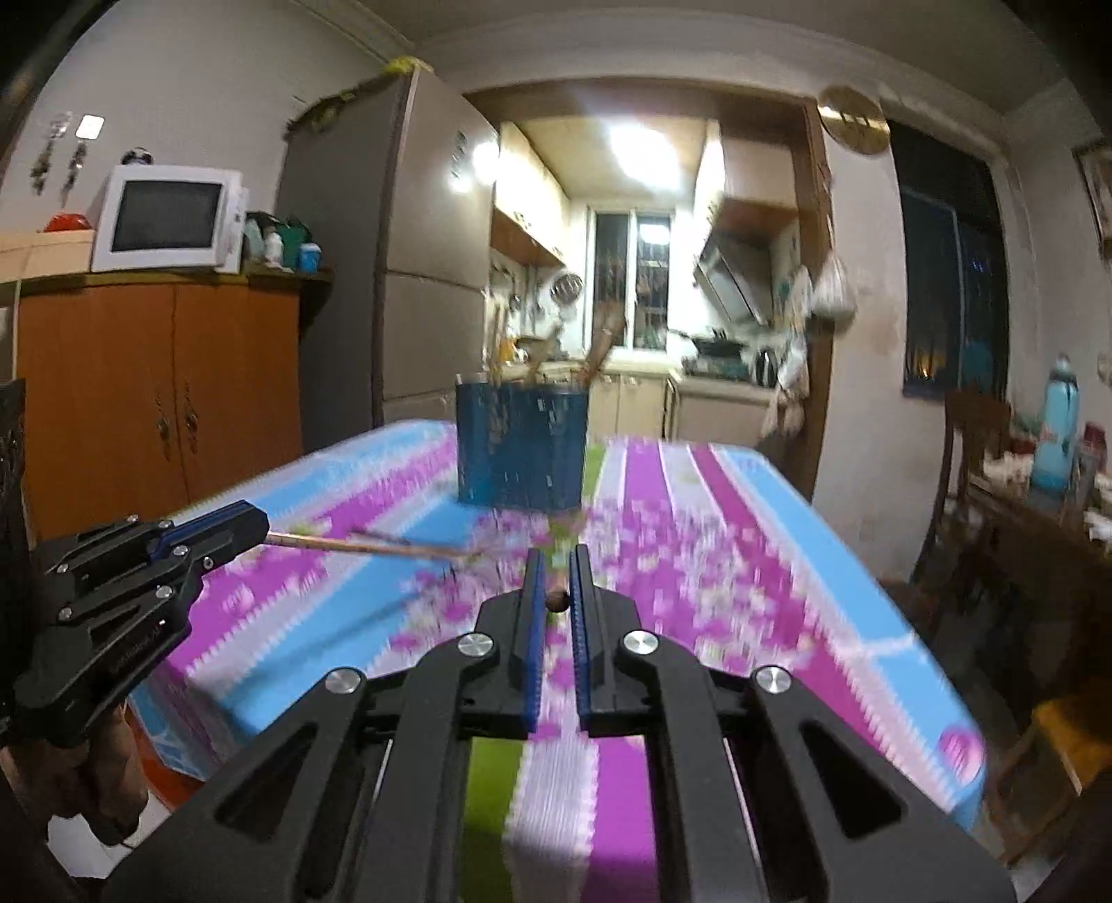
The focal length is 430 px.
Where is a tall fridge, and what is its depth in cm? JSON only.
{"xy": [404, 278], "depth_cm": 102.9}
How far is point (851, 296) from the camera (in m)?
1.217
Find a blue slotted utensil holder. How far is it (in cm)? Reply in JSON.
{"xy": [522, 452], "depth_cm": 44.6}
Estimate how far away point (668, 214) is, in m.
3.310
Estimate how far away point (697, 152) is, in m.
2.166
